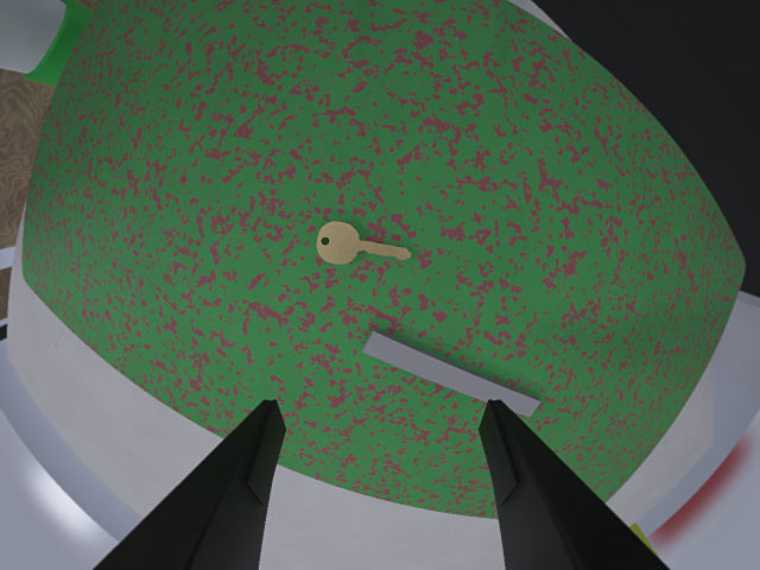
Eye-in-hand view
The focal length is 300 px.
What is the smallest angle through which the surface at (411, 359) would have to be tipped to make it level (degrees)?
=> 0
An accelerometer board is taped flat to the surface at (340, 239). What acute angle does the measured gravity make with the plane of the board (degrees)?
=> 90
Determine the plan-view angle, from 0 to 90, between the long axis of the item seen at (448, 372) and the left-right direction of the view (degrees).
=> 26
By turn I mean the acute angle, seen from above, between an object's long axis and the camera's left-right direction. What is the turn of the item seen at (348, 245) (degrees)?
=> 10
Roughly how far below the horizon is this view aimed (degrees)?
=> 76
